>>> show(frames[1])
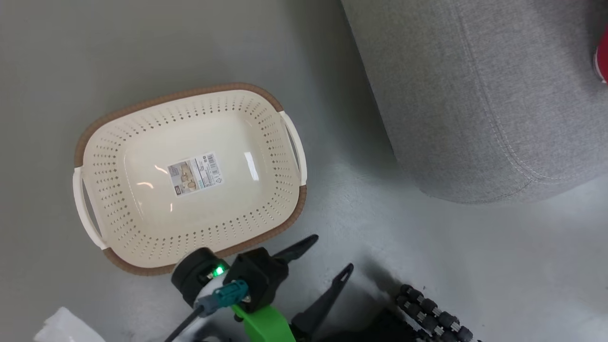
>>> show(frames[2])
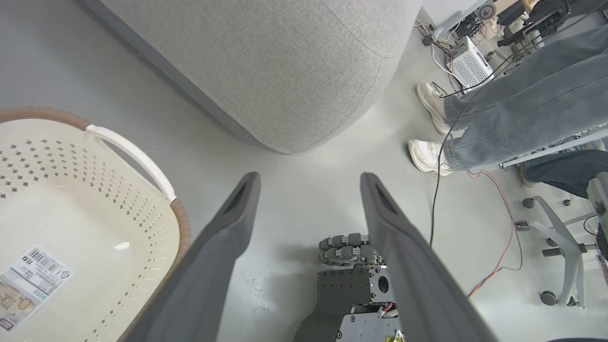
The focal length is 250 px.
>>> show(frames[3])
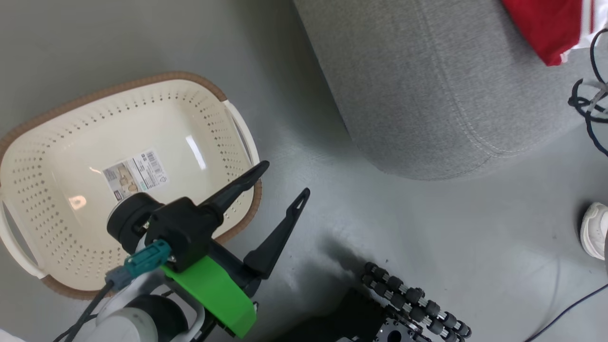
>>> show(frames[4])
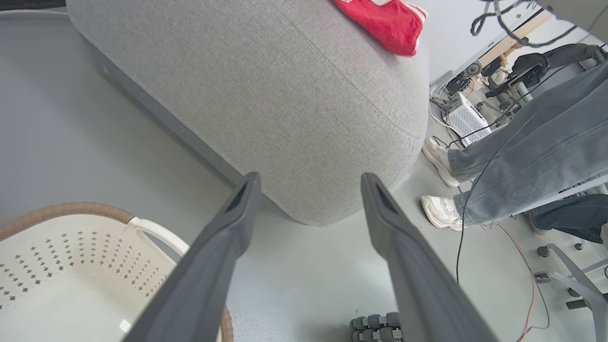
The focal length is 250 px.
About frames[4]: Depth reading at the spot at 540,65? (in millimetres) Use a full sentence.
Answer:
Looking through the camera, the spot at 540,65 is about 1990 millimeters away.
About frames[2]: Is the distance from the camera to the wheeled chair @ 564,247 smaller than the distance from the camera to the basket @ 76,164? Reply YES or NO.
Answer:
NO.
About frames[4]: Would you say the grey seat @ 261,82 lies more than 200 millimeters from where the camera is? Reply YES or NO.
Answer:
YES.
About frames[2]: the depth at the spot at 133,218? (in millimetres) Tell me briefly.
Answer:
The spot at 133,218 sits 349 millimeters from the camera.
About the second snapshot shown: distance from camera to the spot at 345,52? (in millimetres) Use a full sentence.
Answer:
The spot at 345,52 has a depth from the camera of 285 millimeters.
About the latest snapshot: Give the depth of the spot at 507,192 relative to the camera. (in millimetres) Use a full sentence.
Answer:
Relative to the camera, the spot at 507,192 sits at a depth of 730 millimeters.
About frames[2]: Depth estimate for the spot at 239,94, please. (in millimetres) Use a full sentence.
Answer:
From the look of it, the spot at 239,94 is 351 millimeters from the camera.
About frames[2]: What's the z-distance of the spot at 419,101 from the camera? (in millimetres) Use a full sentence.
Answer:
The z-distance from the camera to the spot at 419,101 is 1096 millimeters.
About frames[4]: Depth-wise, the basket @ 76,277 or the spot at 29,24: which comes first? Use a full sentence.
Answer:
Looking at the basket @ 76,277 and the spot at 29,24, the camera sits closer to the basket @ 76,277.
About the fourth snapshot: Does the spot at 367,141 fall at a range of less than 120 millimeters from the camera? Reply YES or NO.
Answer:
NO.
